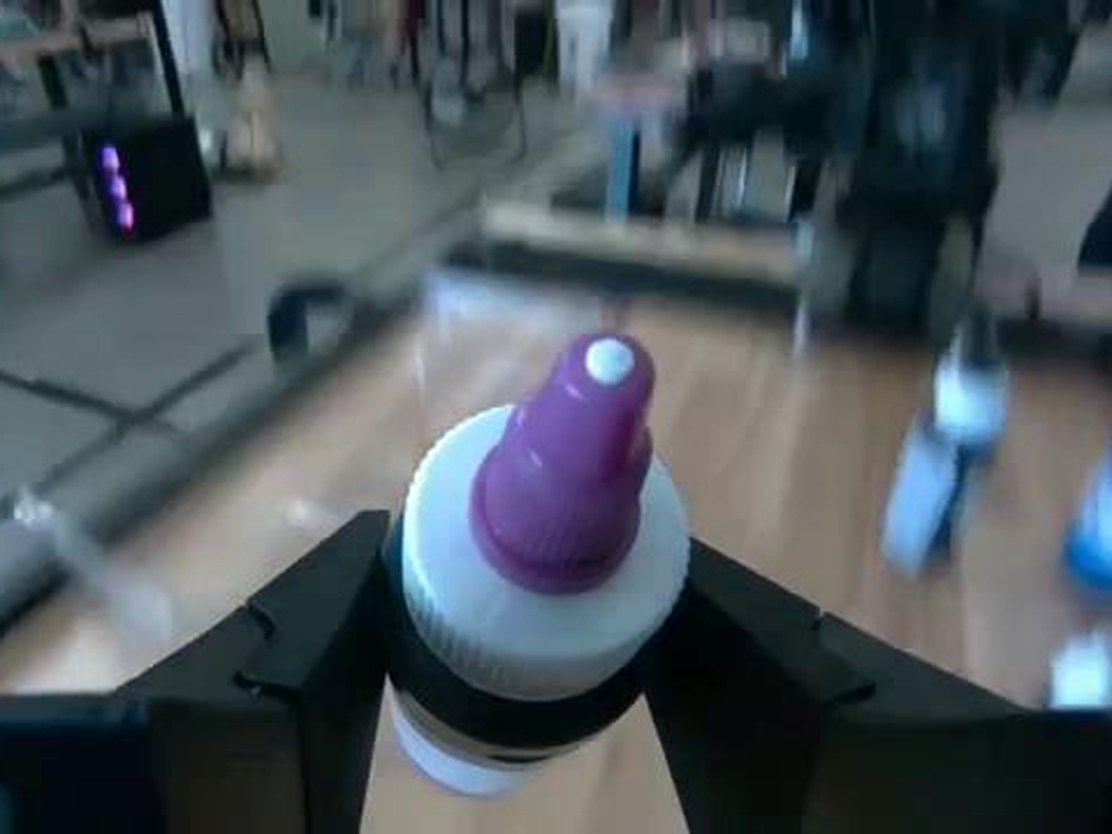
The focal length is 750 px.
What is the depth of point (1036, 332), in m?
0.54
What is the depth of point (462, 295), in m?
0.70
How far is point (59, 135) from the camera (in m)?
3.35
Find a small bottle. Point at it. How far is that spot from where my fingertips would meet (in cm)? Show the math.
Where the fingertips would meet: at (524, 554), depth ≈ 11.0 cm
Small bottle: at (536, 557), depth ≈ 7.0 cm
Forward = object depth − fingertip depth = 7.0 − 11.0 = -4.0 cm
Right of the fingertips ≈ -0.2 cm
Down from the fingertips ≈ -0.7 cm
Distance = √(forward² + right² + down²) = √((-4.0)² + (-0.2)² + (-0.7)²) = 4.1 cm
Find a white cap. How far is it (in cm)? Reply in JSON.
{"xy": [450, 589], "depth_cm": 7.5}
